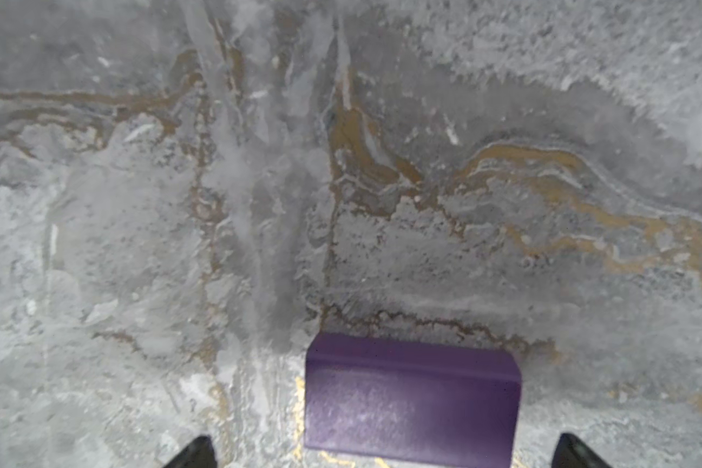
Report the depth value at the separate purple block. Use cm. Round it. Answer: 10
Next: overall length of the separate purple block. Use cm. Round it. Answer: 6
